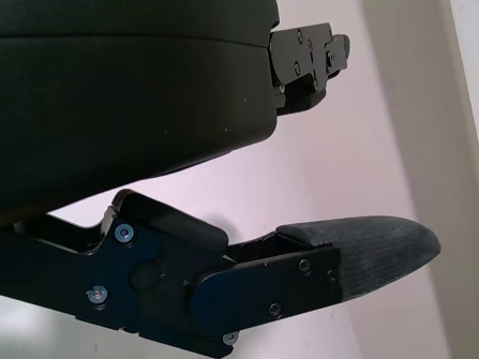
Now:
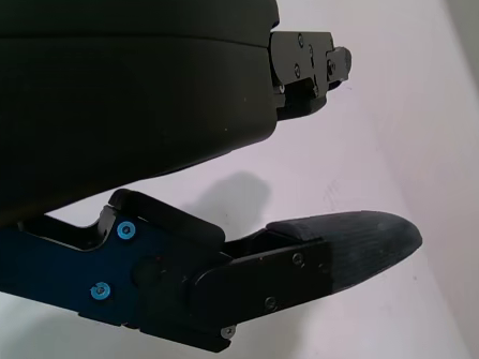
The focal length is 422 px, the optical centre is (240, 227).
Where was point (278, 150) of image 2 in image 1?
[219, 181]
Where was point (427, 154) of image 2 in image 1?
[351, 197]
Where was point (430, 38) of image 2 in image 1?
[362, 93]
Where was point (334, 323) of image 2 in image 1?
[258, 352]
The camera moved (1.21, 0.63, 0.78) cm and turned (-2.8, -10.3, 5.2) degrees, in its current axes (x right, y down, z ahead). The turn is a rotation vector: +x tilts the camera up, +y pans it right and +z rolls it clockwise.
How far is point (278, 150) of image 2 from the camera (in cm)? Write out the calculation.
Same point in image 1: (219, 181)
Lens distortion: small
With the camera's turn undone = (219, 181) rotated by (2.8, 10.3, -5.2) degrees = (290, 158)
Shift in x = 290 - 278 = 12 px
Pixels from centre = 290 - 240 = 50 px
Depth = (focal length × move right - pixels from centre × move ahead) / shift = (422 × 1.21 - 50 × 0.78) / 12 = (510.62 - 39) / 12 = 471.62 / 12 = 39.3 cm
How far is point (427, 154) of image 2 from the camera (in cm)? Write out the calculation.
Same point in image 1: (351, 197)
Lens distortion: small
With the camera's turn undone = (351, 197) rotated by (2.8, 10.3, -5.2) degrees = (433, 159)
Shift in x = 433 - 427 = 6 px, too small to triangulate
Estimated depth ≈ 62.2 cm
